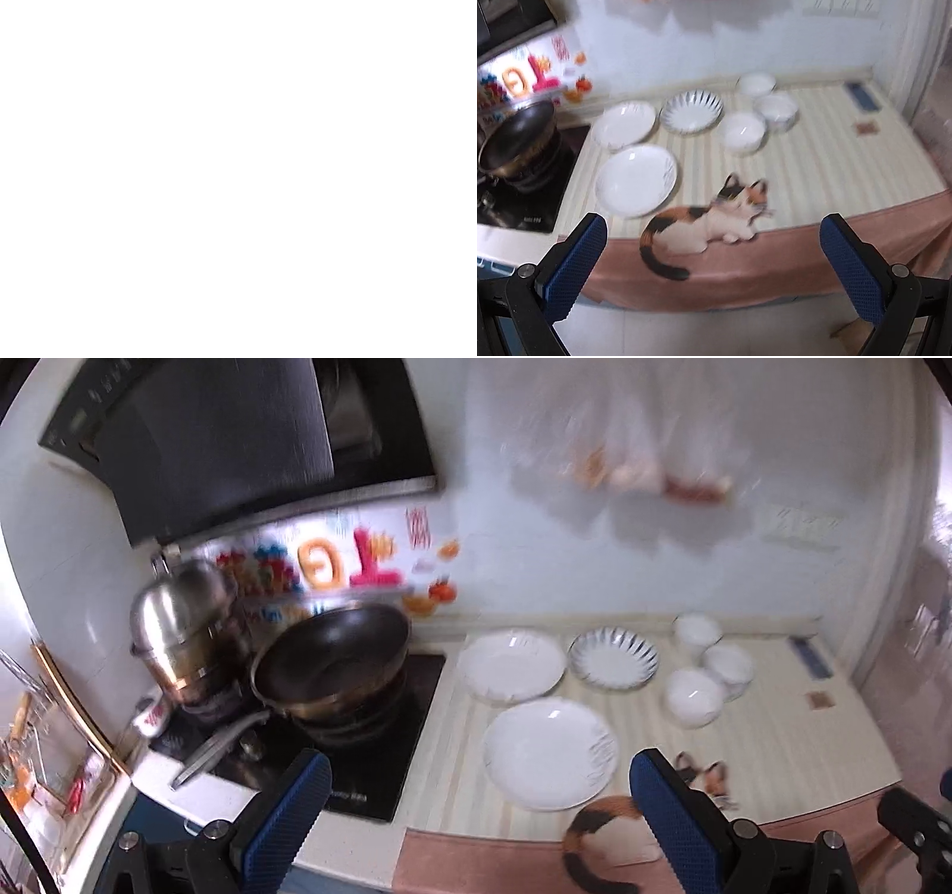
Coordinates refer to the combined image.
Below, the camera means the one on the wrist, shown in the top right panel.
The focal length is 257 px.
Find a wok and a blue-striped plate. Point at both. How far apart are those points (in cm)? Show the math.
Wok: at (517, 139), depth ≈ 63.5 cm
Blue-striped plate: at (692, 112), depth ≈ 74.4 cm
Gap in the image plane ≈ 55.9 cm
Depth gap = 74.4 − 63.5 = 10.9 cm
Total distance = √(gap in the image plane² + depth gap²) = √(55.9² + 10.9²) = 57.0 cm
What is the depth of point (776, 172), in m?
0.558
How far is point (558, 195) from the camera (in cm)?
57.5
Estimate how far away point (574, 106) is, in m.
0.799
